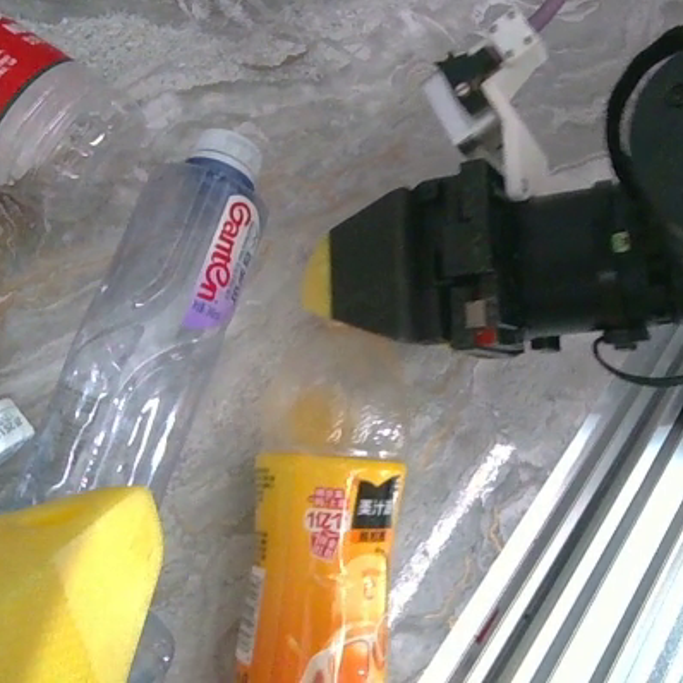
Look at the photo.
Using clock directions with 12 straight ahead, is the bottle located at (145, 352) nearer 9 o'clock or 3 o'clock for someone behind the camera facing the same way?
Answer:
9 o'clock
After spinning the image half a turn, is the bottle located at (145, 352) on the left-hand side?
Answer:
no
